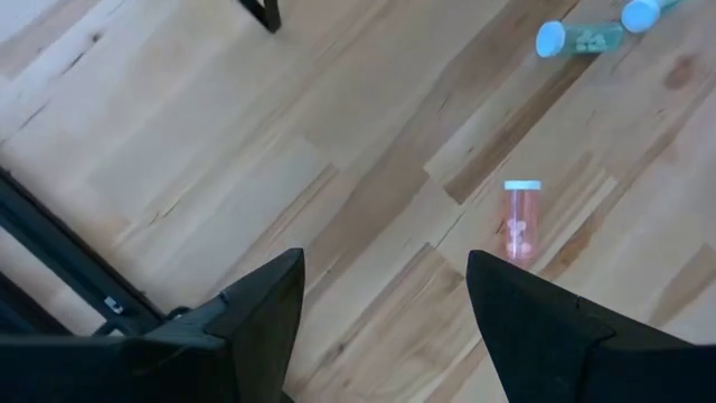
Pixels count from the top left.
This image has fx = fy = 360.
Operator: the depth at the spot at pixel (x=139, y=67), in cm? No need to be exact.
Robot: Approx. 27 centimetres
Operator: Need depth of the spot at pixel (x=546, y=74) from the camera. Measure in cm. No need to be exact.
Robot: Approx. 30 centimetres
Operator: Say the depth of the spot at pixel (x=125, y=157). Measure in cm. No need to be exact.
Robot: Approx. 27 centimetres
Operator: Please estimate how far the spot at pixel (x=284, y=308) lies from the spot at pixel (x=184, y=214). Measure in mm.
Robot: Approx. 225 millimetres
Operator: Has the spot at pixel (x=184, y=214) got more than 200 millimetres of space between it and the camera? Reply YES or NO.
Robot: YES
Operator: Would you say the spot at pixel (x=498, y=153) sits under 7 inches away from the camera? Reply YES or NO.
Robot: NO
